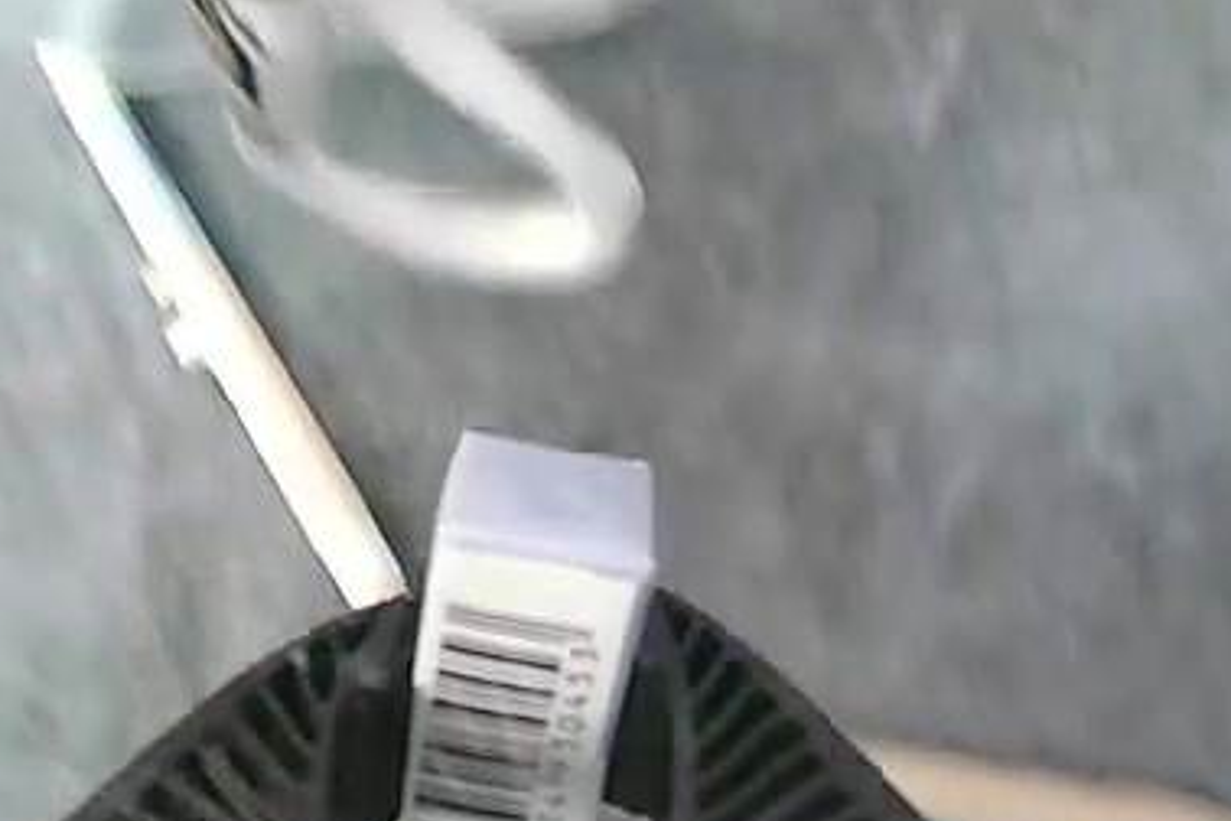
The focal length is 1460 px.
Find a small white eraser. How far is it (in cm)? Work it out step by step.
Pixel: (496, 806)
Edges: (406, 771), (598, 805)
Apparent size = √((598 − 406)² + (805 − 771)²) = 195 px
Physical size ≈ 1.6 cm
Distance = focal length × physical size ÷ apparent size = 1460 × 1.6 ÷ 195 = 12.0 cm
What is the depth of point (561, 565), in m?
0.11
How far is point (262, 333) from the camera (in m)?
0.29
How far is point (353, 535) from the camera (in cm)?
26.9
